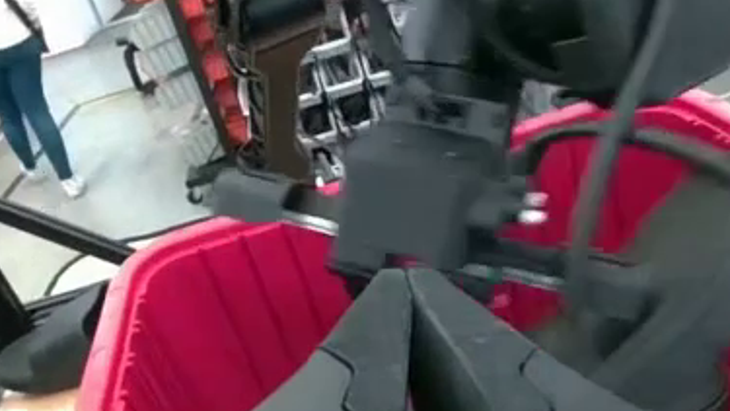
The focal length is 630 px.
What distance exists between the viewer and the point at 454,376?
7.5cm

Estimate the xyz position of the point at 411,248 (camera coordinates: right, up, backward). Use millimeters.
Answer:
(18, -16, -245)

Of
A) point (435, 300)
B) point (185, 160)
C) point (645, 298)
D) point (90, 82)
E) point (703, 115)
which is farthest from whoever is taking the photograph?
point (90, 82)

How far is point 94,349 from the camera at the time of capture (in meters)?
0.37

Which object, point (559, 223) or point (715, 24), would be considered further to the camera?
point (559, 223)

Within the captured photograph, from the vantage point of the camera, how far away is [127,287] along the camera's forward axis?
42.5cm

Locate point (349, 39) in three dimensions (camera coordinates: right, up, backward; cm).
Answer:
(-5.9, 60.9, -231.5)

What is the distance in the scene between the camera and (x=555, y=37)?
0.671 ft

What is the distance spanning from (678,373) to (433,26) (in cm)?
16.2

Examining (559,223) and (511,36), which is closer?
(511,36)

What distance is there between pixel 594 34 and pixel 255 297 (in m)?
0.36

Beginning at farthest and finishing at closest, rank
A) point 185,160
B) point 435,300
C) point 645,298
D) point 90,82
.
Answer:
1. point 90,82
2. point 185,160
3. point 645,298
4. point 435,300

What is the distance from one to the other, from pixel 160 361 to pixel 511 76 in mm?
305

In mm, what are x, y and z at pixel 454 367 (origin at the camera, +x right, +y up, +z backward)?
(10, -19, -74)

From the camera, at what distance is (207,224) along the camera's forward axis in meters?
0.47

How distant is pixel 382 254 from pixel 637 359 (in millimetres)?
103

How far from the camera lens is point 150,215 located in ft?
9.60

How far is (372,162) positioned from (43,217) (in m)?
0.59

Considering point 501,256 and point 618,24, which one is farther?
point 501,256

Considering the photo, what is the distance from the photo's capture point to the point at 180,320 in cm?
46.2

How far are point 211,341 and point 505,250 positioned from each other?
0.30 m

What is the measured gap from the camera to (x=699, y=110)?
43.6 cm

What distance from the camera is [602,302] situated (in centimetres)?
24.7
